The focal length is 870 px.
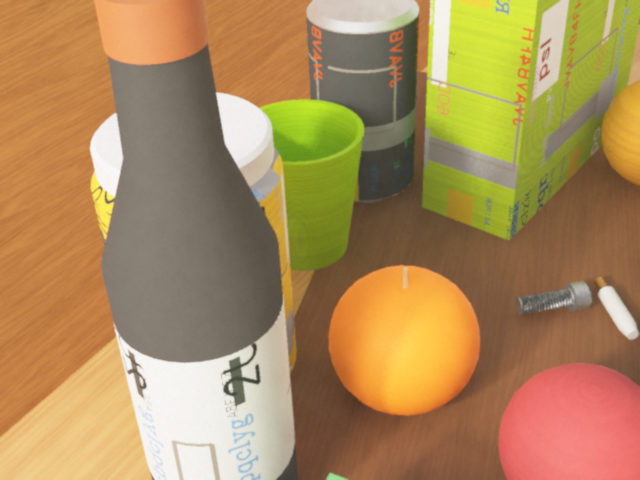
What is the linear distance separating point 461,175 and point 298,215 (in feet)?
0.354

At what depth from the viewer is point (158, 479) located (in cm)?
33.5

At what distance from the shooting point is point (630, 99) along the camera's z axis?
529mm

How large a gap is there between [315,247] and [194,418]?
20.4cm

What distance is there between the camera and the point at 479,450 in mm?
394

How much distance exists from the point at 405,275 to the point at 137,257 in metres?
0.149

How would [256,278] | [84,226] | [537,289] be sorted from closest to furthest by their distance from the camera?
[256,278]
[537,289]
[84,226]

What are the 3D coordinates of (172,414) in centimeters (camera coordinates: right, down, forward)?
(-5.1, 6.1, 30.1)

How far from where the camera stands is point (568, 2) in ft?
1.514

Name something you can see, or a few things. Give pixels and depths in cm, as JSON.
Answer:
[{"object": "can", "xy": [370, 82], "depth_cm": 50.1}, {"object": "plug", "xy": [616, 309], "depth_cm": 45.5}]

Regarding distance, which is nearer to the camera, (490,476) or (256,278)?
(256,278)

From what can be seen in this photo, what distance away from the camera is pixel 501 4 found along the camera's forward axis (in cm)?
44.2

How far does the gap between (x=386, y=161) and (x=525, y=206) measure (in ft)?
0.290

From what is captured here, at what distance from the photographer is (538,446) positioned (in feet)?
1.081

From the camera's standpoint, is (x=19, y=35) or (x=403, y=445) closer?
(x=403, y=445)

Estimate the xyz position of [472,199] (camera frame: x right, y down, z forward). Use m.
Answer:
(0.091, -0.024, 0.520)

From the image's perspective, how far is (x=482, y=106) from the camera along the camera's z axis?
48.1 centimetres

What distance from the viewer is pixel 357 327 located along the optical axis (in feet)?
1.256
